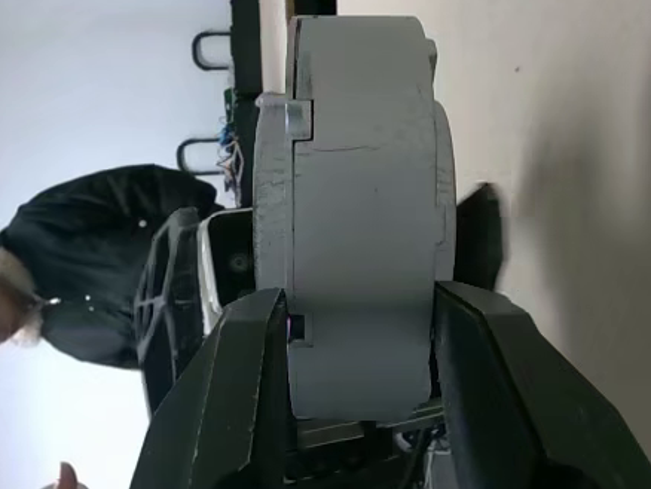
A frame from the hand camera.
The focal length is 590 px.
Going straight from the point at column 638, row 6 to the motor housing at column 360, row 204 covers 11.9 cm.
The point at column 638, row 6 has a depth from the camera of 16.1 cm.
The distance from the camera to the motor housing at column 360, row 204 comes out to 9.3 cm.
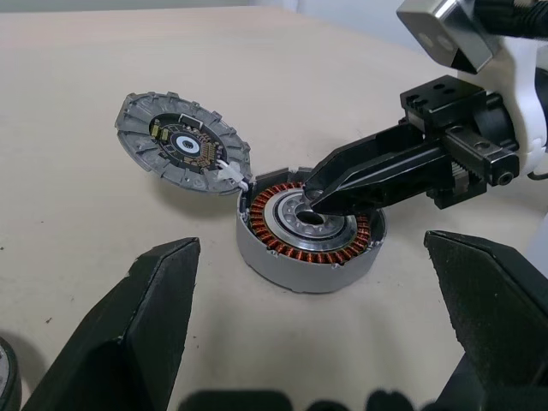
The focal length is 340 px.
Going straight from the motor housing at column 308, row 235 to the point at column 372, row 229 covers 4.4 cm.
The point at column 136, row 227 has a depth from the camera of 20.5 cm.
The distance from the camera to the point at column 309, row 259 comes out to 17.6 cm.
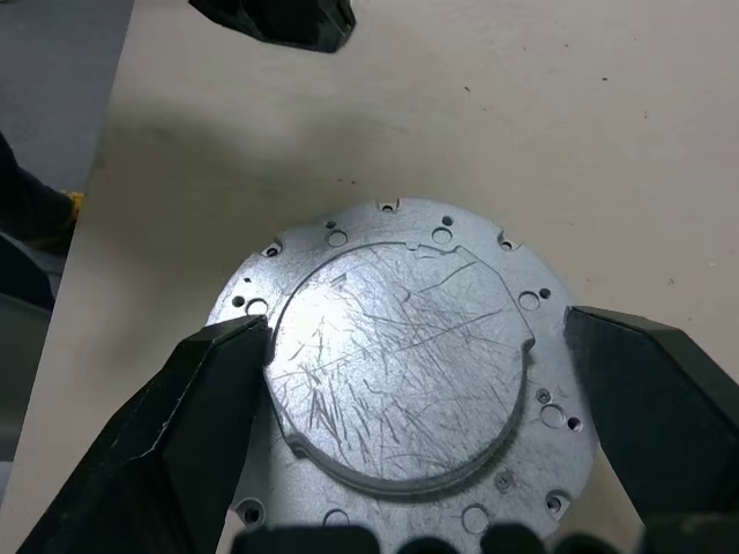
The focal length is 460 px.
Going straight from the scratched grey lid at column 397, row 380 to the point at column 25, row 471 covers 10.5 cm.
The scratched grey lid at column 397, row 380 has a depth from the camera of 8.8 cm.
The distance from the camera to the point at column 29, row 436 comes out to 12.2 cm.
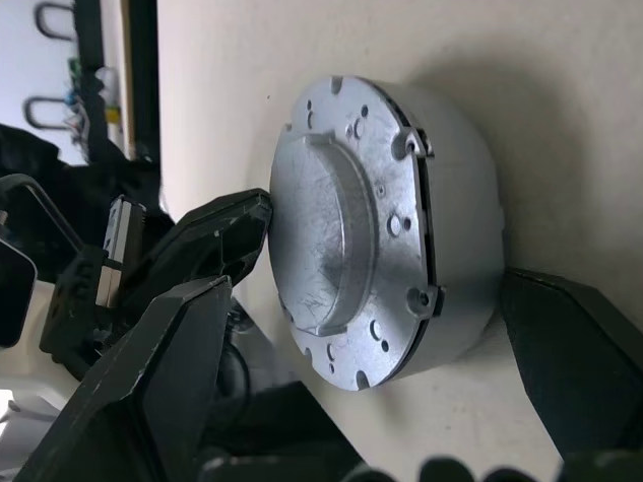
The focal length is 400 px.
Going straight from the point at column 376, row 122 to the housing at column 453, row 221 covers 2.8 cm.
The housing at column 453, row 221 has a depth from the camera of 8.2 cm.
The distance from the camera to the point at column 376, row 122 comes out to 8.9 cm.
